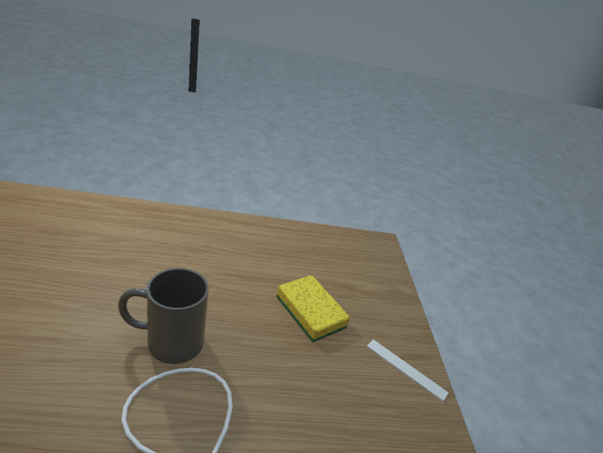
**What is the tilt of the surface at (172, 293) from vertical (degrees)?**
0

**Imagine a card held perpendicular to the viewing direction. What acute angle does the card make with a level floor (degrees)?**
56

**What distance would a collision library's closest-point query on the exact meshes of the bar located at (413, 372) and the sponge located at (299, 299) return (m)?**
0.041

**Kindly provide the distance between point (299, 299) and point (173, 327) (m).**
0.205

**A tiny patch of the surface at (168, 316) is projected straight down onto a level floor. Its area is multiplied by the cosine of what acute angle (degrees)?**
90

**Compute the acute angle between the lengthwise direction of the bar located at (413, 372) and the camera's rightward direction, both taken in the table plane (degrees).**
39

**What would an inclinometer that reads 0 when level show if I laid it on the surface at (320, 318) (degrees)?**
0

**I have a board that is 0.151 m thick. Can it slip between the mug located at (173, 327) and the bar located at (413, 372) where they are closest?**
Yes

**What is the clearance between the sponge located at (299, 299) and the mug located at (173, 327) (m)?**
0.133

